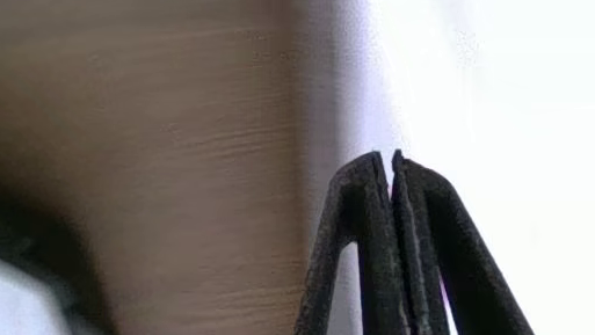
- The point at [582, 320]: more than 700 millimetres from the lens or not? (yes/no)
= No.
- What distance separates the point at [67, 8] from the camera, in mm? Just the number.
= 714
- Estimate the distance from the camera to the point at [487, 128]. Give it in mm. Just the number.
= 312
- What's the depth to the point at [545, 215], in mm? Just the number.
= 281
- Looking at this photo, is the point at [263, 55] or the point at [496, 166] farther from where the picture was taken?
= point at [263, 55]
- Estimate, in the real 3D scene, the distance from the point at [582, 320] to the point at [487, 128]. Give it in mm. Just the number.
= 86
